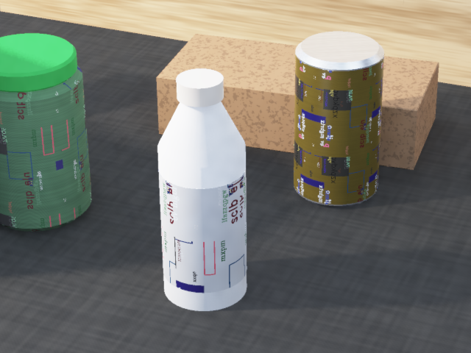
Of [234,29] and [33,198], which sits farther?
[234,29]

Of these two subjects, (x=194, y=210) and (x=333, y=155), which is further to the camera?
(x=333, y=155)

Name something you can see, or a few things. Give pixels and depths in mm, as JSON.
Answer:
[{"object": "bottle", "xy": [202, 198], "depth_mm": 833}]

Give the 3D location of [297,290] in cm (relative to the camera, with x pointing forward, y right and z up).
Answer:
(89.7, 4.3, -7.9)

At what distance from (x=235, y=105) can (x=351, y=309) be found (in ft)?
0.84

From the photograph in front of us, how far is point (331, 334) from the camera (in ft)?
2.79

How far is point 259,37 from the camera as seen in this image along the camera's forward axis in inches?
52.30

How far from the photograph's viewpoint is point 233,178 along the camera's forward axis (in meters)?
0.84

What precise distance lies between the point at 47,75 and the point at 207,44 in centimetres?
25.4

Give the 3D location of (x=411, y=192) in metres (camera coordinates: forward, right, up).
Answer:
(1.014, 0.138, -0.012)

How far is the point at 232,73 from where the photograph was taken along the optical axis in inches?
42.64

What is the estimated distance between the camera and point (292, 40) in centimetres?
131.5

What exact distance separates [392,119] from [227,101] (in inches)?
5.44

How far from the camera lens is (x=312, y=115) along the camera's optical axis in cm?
96.0

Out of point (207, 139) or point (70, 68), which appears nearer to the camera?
point (207, 139)

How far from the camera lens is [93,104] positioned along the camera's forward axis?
1.16 meters

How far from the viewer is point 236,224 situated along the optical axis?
2.806ft

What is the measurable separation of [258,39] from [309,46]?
1.224ft
